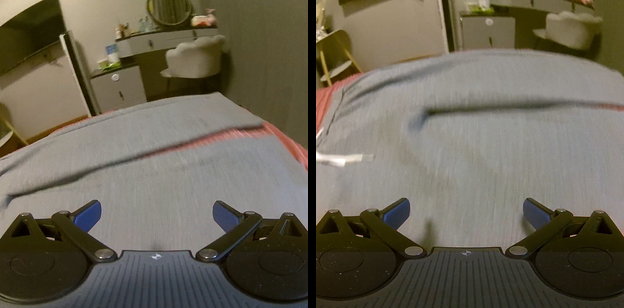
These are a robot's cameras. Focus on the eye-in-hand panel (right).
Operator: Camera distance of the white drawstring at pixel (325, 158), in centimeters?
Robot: Approximately 23.7 cm.
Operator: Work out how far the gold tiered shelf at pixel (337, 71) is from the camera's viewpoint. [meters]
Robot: Approximately 1.217 m.
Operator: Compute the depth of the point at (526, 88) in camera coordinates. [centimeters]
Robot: Approximately 33.0 cm.
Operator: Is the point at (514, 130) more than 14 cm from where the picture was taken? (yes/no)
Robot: Yes.
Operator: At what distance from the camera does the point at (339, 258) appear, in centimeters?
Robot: Approximately 4.5 cm.
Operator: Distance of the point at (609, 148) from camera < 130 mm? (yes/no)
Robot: No.
